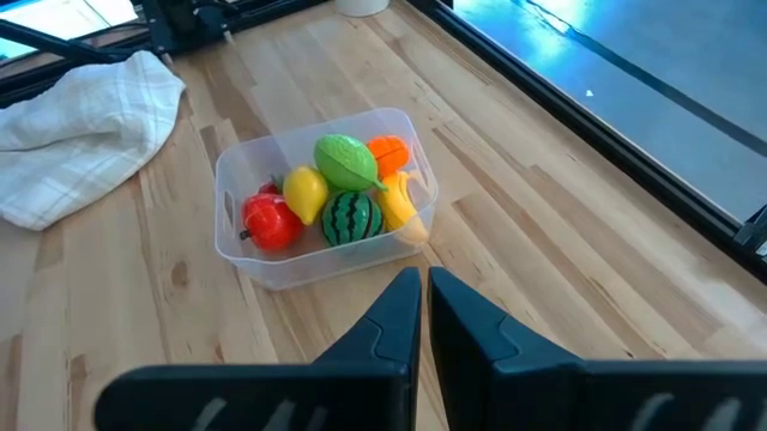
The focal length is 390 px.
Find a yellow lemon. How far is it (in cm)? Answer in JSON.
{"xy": [305, 187], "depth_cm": 37.4}
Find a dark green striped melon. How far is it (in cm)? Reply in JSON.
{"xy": [352, 220], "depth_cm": 36.5}
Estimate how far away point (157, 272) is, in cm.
41.4
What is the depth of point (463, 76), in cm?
57.1
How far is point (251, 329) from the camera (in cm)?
36.5
